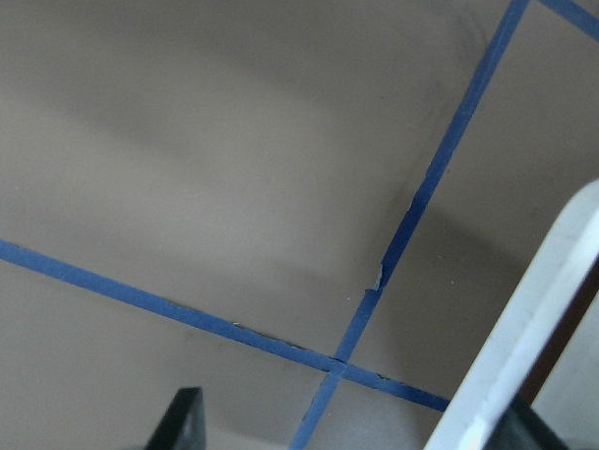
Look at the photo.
[INFO] depth to pixel column 217, row 315: 26.4 cm
[INFO] farther item, pixel column 572, row 376 vs pixel column 329, row 132: pixel column 329, row 132
[INFO] pixel column 551, row 198 z distance from camera: 27.8 cm
[INFO] pixel column 145, row 364 depth (from camera): 26.5 cm
